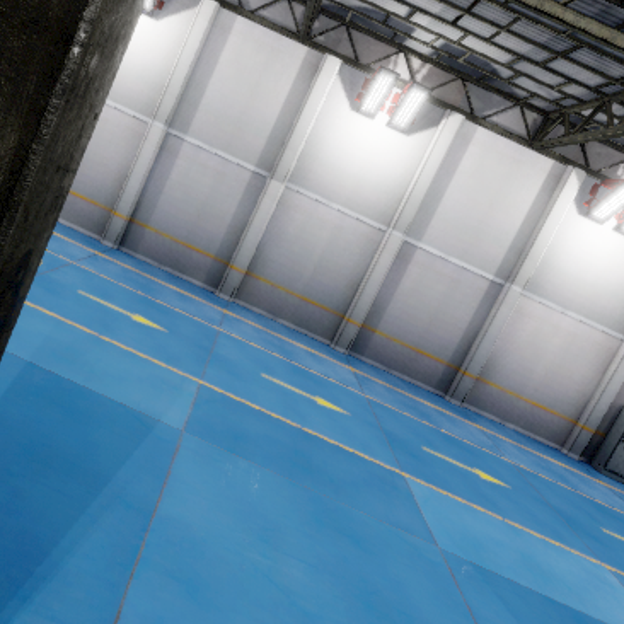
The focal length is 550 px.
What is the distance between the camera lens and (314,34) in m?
15.7

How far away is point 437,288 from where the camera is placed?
58.0ft

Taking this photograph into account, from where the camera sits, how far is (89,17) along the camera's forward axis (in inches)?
59.9

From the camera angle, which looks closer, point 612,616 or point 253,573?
point 253,573

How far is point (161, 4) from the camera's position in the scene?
1510 centimetres

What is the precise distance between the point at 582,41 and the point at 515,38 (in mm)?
1554

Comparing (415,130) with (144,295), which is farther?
(415,130)

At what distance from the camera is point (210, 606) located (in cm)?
507

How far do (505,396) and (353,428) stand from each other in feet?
29.2

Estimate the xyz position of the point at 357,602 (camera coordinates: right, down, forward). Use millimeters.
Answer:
(428, 3067, 6246)

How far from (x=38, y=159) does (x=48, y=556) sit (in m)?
4.15

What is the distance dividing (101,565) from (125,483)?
127 cm

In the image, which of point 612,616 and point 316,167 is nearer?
point 612,616

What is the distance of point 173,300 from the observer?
45.7ft

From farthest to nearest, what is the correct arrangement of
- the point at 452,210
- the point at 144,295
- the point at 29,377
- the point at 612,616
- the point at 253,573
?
the point at 452,210 → the point at 144,295 → the point at 612,616 → the point at 29,377 → the point at 253,573

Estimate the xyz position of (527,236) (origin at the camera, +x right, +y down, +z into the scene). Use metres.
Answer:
(6.46, -2.40, 17.56)

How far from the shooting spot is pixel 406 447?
1194 cm

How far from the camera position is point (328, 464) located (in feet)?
30.1

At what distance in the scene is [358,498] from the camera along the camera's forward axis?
8.60 metres

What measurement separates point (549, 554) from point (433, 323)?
8529 mm

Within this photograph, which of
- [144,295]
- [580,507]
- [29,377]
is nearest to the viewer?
[29,377]

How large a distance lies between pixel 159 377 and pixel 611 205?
564 inches

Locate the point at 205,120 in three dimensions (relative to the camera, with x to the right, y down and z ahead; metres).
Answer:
(-3.29, -5.88, 15.95)
